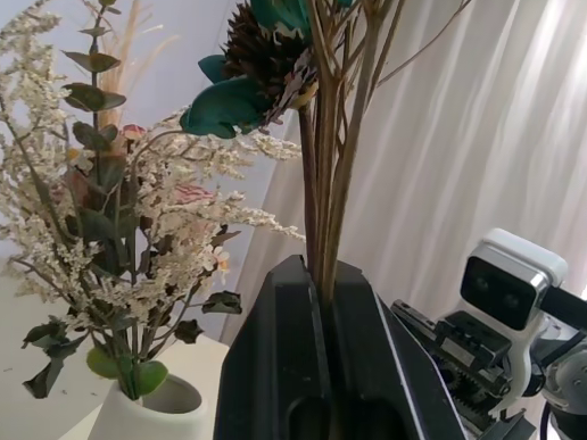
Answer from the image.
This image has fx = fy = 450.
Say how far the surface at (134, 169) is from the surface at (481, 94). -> 122.6 centimeters
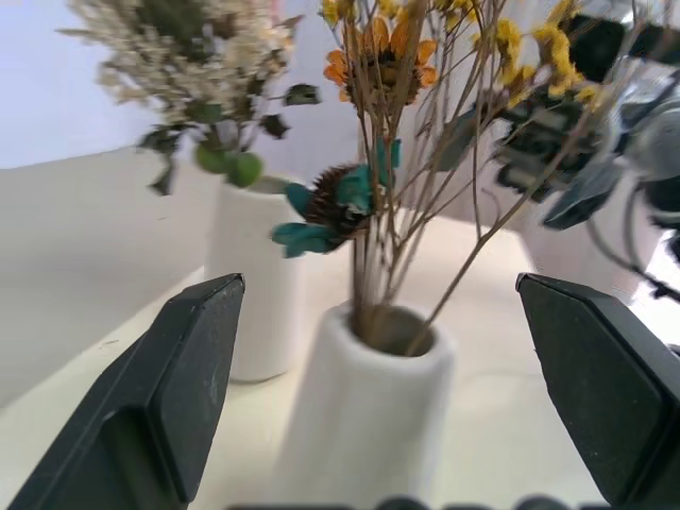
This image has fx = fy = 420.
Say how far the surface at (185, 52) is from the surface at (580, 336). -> 22.0 centimeters
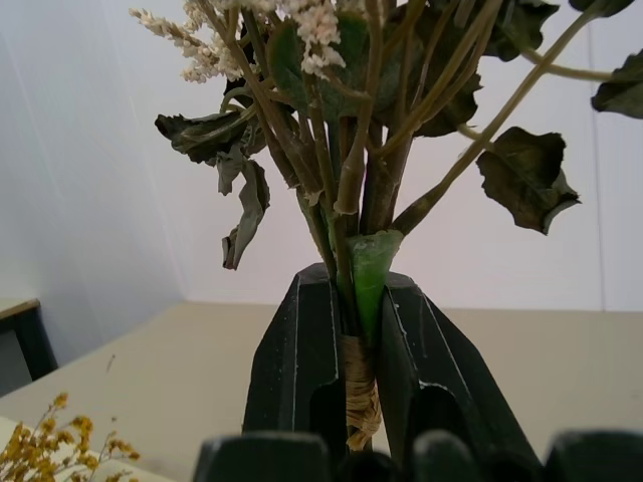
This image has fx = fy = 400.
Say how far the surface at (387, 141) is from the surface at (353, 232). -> 1.9 centimeters
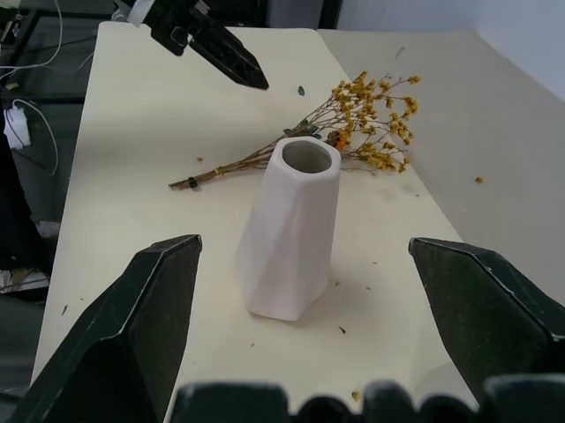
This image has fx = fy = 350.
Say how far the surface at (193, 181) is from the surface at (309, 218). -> 18.9 centimeters
